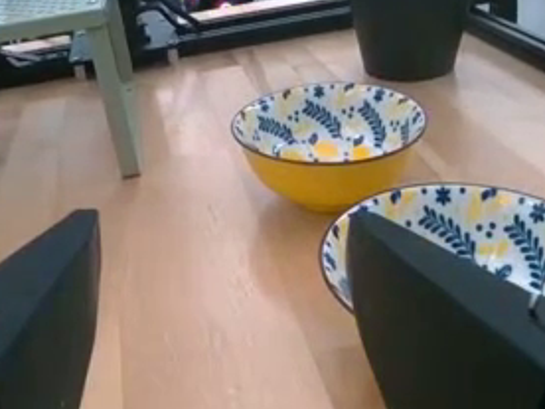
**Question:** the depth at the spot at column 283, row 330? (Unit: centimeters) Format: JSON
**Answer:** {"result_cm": 37.5}

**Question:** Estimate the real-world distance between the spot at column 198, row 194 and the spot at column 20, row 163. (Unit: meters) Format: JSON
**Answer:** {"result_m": 0.200}

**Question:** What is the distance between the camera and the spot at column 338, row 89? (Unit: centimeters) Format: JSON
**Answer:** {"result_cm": 51.3}

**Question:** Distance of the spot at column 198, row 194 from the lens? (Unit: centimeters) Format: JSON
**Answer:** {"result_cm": 51.1}

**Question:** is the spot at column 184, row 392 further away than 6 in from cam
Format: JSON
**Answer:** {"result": true}

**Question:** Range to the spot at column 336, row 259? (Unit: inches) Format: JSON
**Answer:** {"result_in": 13.4}

